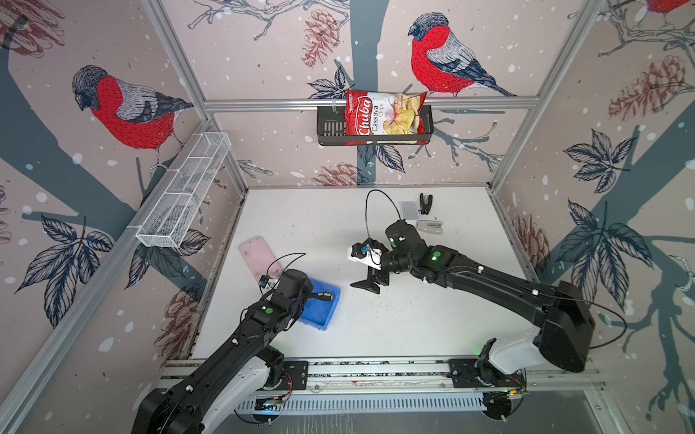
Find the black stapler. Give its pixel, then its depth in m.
(424, 208), 1.122 m
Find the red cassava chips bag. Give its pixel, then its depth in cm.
(368, 113), 89.2 cm
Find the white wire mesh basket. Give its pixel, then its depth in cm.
(185, 185), 80.9 cm
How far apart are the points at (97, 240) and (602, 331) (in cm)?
130.5
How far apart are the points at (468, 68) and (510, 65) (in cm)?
13.6
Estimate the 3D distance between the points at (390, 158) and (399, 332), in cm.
70.7
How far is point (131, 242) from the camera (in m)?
0.62
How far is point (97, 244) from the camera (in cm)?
58.4
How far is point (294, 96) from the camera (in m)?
0.96
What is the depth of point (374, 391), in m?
0.73
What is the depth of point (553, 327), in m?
0.41
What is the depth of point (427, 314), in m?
0.87
